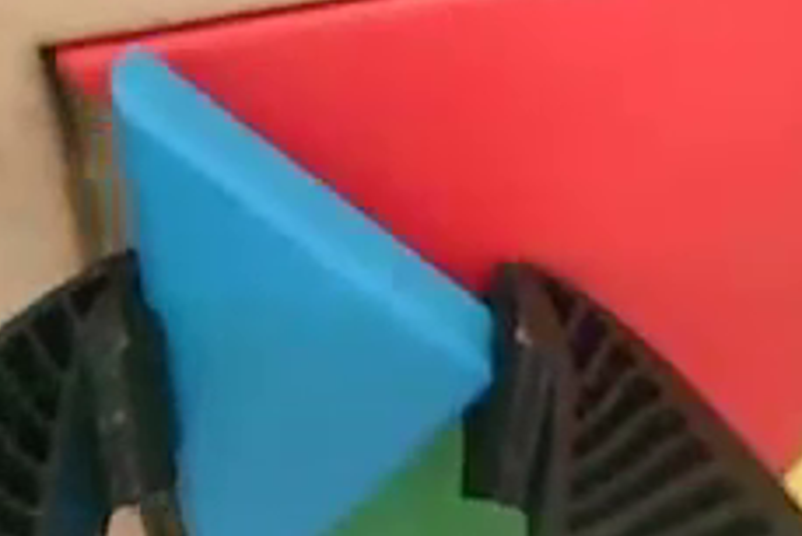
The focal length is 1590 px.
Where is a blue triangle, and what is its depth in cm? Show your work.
Position in the image: (323, 355)
Opposite edges: (165, 340), (462, 289)
Span in pixels = sqrt((462 - 165)**2 + (340 - 289)**2) = 301 px
Real span ~ 2.2 cm
Depth = focal length * real span / span in pixels = 1590 * 2.2 / 301 = 11.6 cm
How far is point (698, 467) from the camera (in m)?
0.101
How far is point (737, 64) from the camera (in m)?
0.122
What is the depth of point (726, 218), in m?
0.126
